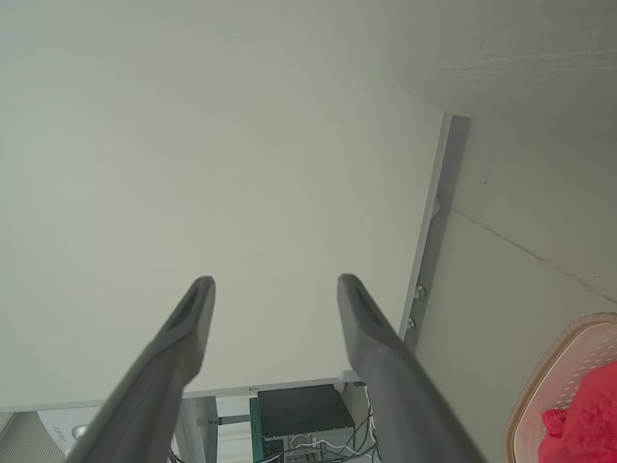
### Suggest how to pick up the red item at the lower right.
Pinch a fold of it and lift gently.

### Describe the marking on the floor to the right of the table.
A thin, dark line runs diagonally across the pale floor.

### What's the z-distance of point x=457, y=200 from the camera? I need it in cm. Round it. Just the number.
79

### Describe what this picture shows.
A gripper's two grey fingers are held over a bare white tabletop, with electronics and cables beyond one edge and a basket holding red fabric on the floor at the lower right.

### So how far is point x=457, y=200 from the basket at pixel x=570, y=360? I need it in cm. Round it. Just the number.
46

